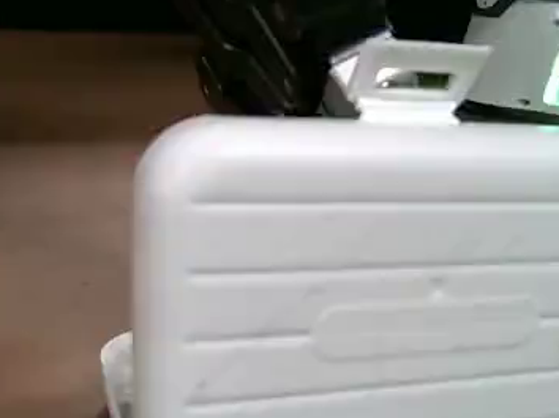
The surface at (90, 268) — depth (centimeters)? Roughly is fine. 27 centimetres.
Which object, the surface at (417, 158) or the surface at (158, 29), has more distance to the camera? The surface at (158, 29).
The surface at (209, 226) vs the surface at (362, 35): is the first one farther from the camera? No.
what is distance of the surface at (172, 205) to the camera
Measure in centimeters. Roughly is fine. 10 centimetres.
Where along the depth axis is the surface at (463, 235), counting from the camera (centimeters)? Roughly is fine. 11 centimetres.
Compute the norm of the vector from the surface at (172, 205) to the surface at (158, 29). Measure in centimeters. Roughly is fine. 115 centimetres.
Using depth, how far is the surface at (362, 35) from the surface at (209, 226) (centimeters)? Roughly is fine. 6 centimetres.
